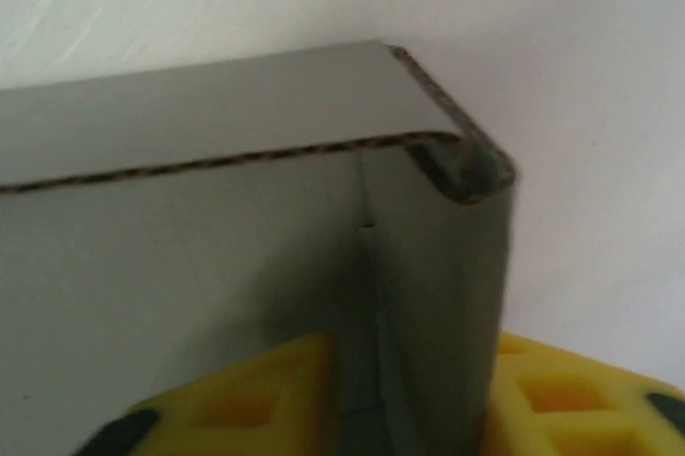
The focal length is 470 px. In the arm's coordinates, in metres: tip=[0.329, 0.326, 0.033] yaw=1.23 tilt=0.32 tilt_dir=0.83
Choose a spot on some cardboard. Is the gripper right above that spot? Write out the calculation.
Cardboard: at (206, 214)
Where the gripper would land: (390, 346)
Offset right in the picture ≈ -0.029 m
Offset up in the picture ≈ 0.028 m
Picture right, in the arm's axes = (cos(yaw), sin(yaw)) = (cos(1.23), sin(1.23)) = (0.334, 0.942)
Picture up, in the arm's axes = (-sin(yaw), cos(yaw)) = (-0.942, 0.334)
Move = offset right · picture right + offset up · picture up = -0.029 · (0.334, 0.942) + 0.028 · (-0.942, 0.334) = (-0.036, -0.018) m
Goal = tip + move = (0.329, 0.326) + (-0.036, -0.018) = (0.293, 0.308) m
Distance to move = √((-0.036)² + (-0.018)²) = 0.040 m
Lined up (within 0.02 m)? 0.040 ≥ 0.02, so no
